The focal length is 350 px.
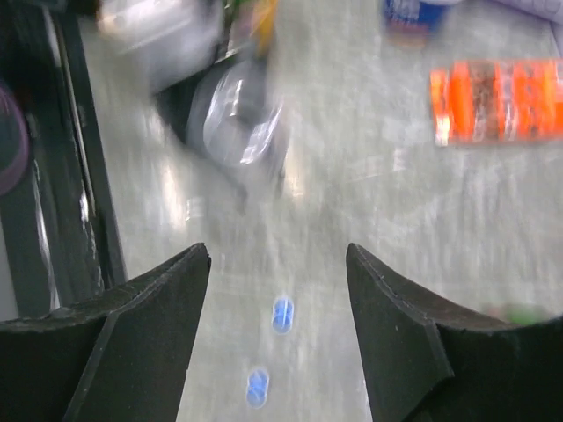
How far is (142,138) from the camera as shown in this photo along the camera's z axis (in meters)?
0.492

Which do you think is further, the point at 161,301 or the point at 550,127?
the point at 550,127

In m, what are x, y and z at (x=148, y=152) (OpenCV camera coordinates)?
(-0.199, -0.080, 0.490)

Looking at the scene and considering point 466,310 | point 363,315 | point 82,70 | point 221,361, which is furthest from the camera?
point 82,70

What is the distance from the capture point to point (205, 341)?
1.541ft

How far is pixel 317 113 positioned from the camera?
50.5cm

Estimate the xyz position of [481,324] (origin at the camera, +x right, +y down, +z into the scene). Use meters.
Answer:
(0.036, 0.022, 0.064)

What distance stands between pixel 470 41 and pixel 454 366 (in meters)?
0.607

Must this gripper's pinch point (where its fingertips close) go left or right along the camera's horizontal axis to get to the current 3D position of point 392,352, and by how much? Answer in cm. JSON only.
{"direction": "right", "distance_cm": 3.0}

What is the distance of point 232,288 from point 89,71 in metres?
0.377

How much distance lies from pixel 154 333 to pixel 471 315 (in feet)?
0.258

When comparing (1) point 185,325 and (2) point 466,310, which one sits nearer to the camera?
(2) point 466,310

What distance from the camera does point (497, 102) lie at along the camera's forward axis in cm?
49.2

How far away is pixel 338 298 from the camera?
19.00 inches

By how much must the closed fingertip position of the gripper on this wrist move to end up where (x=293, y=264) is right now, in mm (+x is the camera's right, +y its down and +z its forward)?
(13, 59, 335)

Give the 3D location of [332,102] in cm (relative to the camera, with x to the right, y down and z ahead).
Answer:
(6.5, -15.7, 50.8)

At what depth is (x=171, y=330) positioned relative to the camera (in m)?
0.105

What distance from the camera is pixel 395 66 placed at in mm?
517

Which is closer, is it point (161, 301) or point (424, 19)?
point (161, 301)

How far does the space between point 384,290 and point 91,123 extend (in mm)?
526

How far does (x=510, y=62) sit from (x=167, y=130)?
1.664 feet

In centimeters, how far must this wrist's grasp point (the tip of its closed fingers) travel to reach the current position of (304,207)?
34.5

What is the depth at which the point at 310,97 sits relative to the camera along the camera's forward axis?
0.507 metres

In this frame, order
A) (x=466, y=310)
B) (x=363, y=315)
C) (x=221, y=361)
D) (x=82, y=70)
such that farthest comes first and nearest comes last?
(x=82, y=70)
(x=221, y=361)
(x=363, y=315)
(x=466, y=310)

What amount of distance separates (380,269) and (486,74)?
0.511m

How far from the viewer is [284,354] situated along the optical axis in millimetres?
473

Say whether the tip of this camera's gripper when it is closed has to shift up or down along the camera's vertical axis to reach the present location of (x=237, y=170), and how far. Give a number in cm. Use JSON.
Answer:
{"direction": "up", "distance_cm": 7.4}
